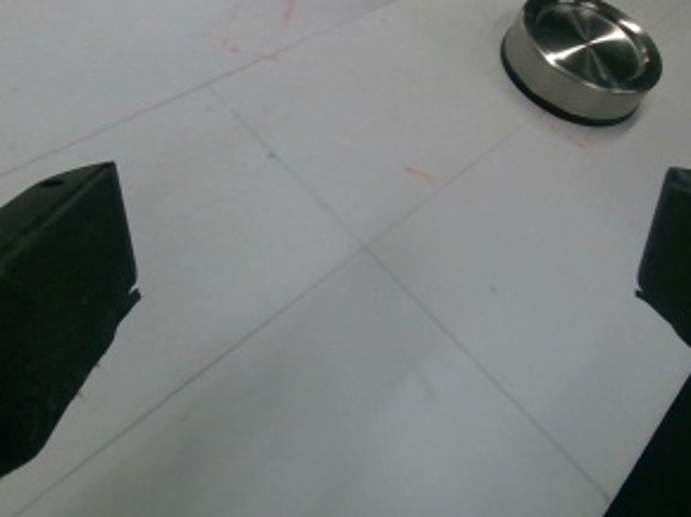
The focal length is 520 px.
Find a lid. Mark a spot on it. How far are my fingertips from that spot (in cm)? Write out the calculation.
Where the fingertips would meet: at (378, 209), depth ≈ 10.8 cm
Lid: at (580, 55), depth ≈ 23.5 cm
Forward = object depth − fingertip depth = 23.5 − 10.8 = 12.7 cm
Right of the fingertips ≈ 9.8 cm
Down from the fingertips ≈ -7.5 cm
Distance = √(forward² + right² + down²) = √(12.7² + 9.8² + (-7.5)²) = 17.7 cm
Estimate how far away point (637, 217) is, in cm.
21.6
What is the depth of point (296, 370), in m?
0.154
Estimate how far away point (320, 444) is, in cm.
14.5
